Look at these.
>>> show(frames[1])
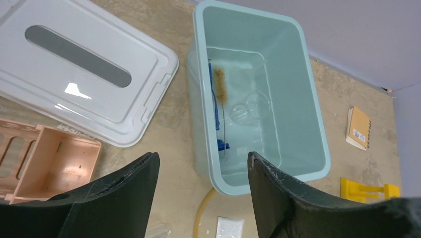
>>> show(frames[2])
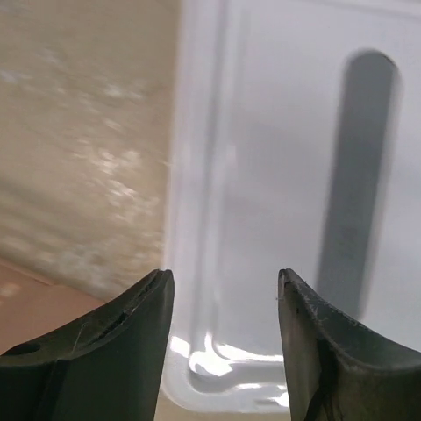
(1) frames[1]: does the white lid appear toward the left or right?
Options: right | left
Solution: left
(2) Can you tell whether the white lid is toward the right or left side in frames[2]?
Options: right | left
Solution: right
